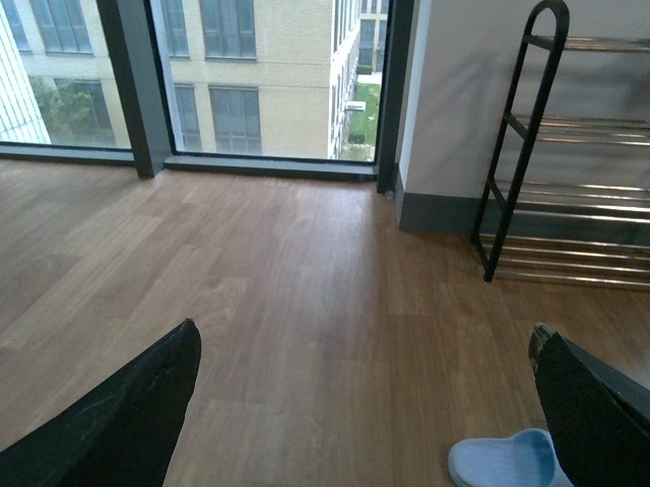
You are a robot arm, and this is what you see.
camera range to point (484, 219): 1136 millimetres
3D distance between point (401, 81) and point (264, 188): 567 millimetres
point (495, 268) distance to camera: 945 millimetres
